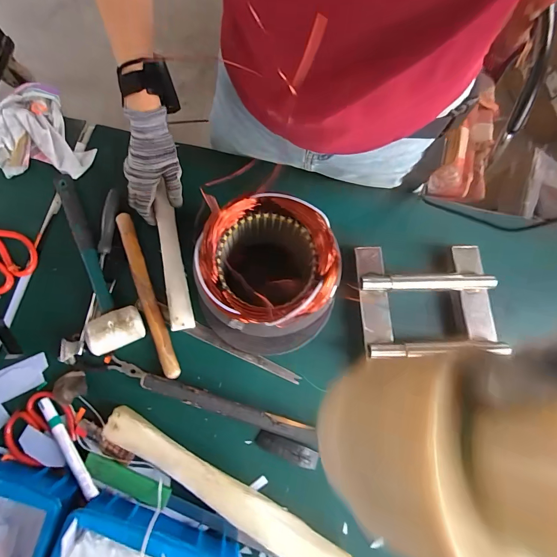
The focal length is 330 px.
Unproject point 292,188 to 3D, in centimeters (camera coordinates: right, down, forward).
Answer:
(1.7, -14.7, 53.2)

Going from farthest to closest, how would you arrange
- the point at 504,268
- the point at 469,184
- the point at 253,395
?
the point at 469,184 → the point at 504,268 → the point at 253,395

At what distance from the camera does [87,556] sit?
12.94 inches

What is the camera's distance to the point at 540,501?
5.45 inches

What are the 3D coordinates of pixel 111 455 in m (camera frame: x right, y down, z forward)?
(-0.225, 0.233, 0.428)

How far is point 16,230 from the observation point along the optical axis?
480 millimetres

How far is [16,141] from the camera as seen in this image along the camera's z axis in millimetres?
485

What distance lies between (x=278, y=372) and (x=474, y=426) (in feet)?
1.100

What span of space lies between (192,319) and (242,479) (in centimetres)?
21.7

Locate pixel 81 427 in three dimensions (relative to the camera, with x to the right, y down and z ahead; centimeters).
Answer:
(-26.4, 19.6, 42.0)

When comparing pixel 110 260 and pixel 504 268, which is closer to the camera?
pixel 110 260

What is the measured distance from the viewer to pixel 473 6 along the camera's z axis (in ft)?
0.655

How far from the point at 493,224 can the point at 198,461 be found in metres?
0.470

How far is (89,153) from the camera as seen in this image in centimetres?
50.3

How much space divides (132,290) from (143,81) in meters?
0.285

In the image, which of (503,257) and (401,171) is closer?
(401,171)

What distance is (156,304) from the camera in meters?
0.457

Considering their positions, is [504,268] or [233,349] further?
[504,268]

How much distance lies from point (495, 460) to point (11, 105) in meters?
0.728

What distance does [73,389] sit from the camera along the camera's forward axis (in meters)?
0.423

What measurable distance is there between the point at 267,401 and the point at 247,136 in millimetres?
389

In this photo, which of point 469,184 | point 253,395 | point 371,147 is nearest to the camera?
point 371,147

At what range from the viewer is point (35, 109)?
1.604 feet
